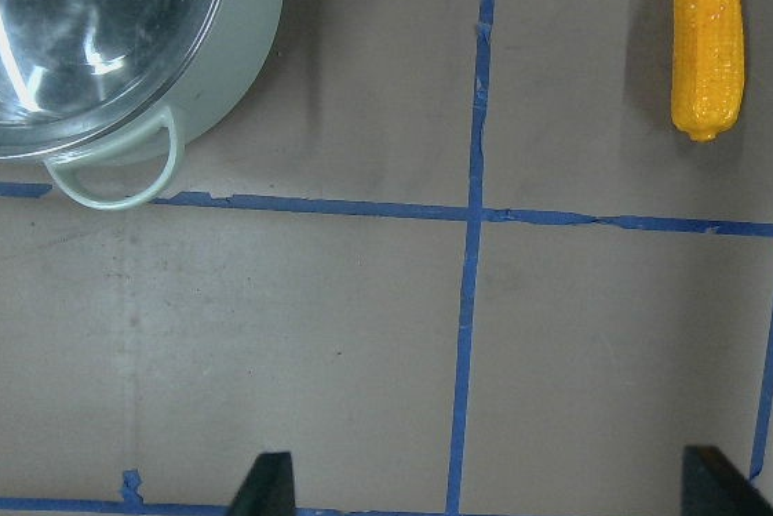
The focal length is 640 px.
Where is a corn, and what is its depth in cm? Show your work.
Position in the image: (708, 33)
Edges: (673, 35), (744, 35)
Size in pixels = 744 - 673 = 71 px
Actual size ≈ 4.4 cm
Depth = focal length × actual size / size in pixels = 640 × 4.4 / 71 = 39.7 cm
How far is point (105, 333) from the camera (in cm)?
46.0
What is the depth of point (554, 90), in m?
0.450
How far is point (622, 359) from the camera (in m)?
0.478
